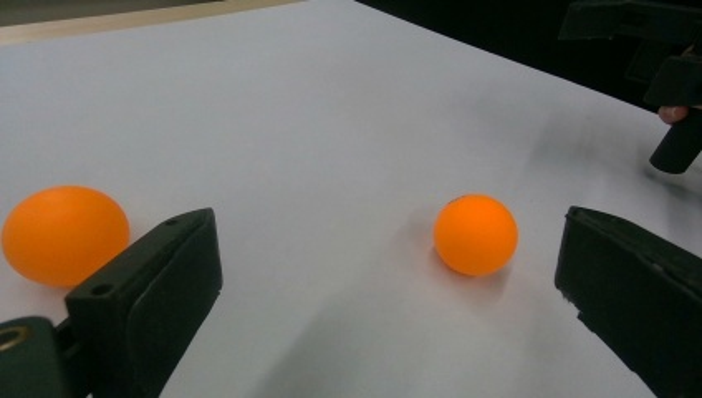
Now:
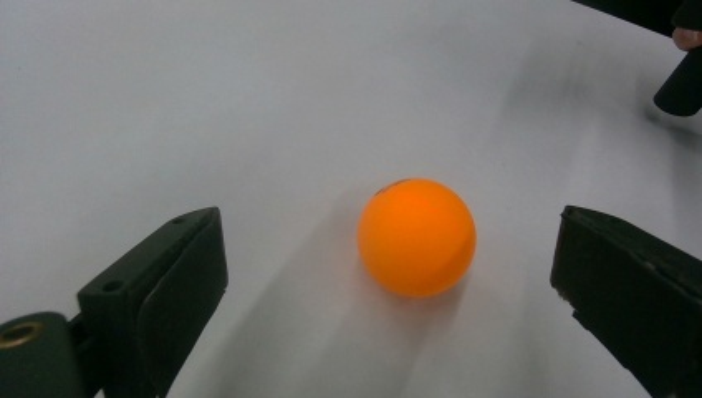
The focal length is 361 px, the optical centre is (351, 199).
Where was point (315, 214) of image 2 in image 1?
[397, 223]
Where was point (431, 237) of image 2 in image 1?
[489, 229]
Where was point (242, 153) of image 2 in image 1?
[341, 179]
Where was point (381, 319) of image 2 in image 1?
[449, 292]
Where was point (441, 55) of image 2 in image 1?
[478, 121]
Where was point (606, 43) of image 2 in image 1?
[611, 118]
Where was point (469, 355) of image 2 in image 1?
[513, 322]
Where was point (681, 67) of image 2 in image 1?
[667, 136]
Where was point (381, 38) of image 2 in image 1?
[432, 107]
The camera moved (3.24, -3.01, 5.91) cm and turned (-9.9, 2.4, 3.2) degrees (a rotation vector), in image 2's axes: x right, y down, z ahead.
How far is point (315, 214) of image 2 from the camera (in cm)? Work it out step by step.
In image 1: (397, 223)
Lens distortion: small
With the camera's turn undone = (397, 223) rotated by (9.9, -2.4, -3.2) degrees = (381, 158)
Parallax in x = 381 - 315 = 66 px
Pixels from centre = 381 - 351 = 30 px
Depth = (focal length * move right - pixels from centre * move ahead) / parallax = (361 * 3.24 - 30 * 5.91) / 66 = (1169.64 - 177.3) / 66 = 992.34 / 66 = 15.0 cm
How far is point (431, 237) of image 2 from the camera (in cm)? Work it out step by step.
In image 1: (489, 229)
Lens distortion: small
With the camera's turn undone = (489, 229) rotated by (9.9, -2.4, -3.2) degrees = (472, 159)
Parallax in y = 159 - 237 = -78 px
Pixels from centre = 159 - 199 = -40 px
Depth = (focal length * move down - pixels from centre * move ahead) / parallax = (361 * (-3.01) - (-40) * 5.91) / (-78) = (-1086.61 - (-236.4)) / (-78) = -850.21 / (-78) = 10.9 cm
